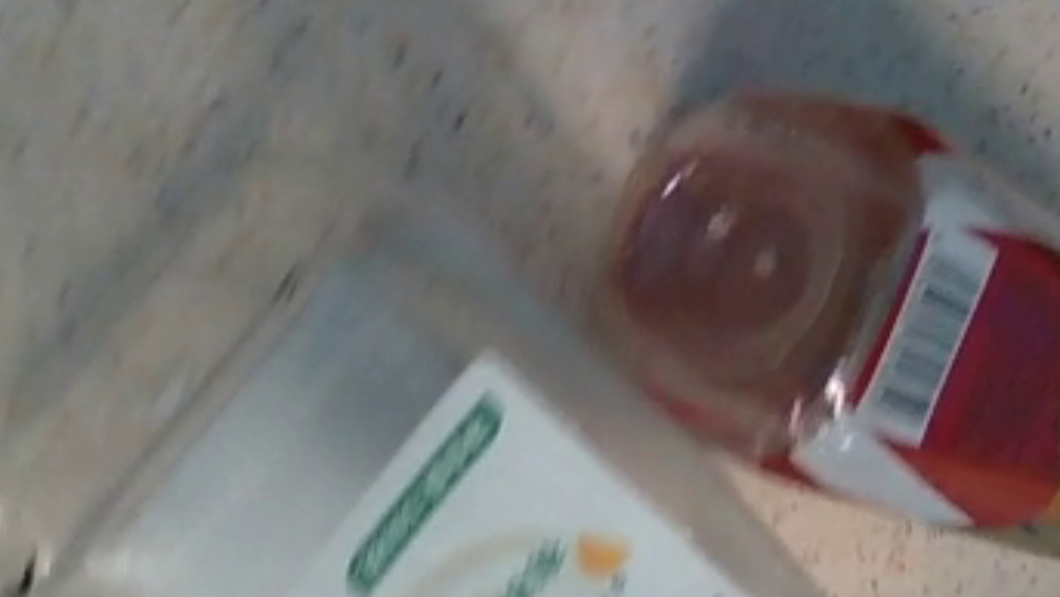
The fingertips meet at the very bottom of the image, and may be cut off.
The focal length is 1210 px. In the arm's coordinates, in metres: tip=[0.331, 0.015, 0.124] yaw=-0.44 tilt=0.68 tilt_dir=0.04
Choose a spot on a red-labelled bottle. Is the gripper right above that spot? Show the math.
Red-labelled bottle: at (922, 360)
Where the gripper would land: (221, 354)
Error right in the picture ≈ 0.109 m
Error up in the picture ≈ -0.017 m
Picture right, in the arm's axes = (cos(yaw), sin(yaw)) = (cos(-0.44), sin(-0.44)) = (0.905, -0.426)
Picture up, in the arm's axes = (-sin(yaw), cos(yaw)) = (0.426, 0.905)
Move = error right · picture right + error up · picture up = 0.109 · (0.905, -0.426) + (-0.017) · (0.426, 0.905) = (0.091, -0.062) m
Goal = tip + move = (0.331, 0.015) + (0.091, -0.062) = (0.422, -0.047) m
Distance to move = √(0.091² + (-0.062)²) = 0.110 m
Lined up (within 0.02 m)? 0.110 ≥ 0.02, so no
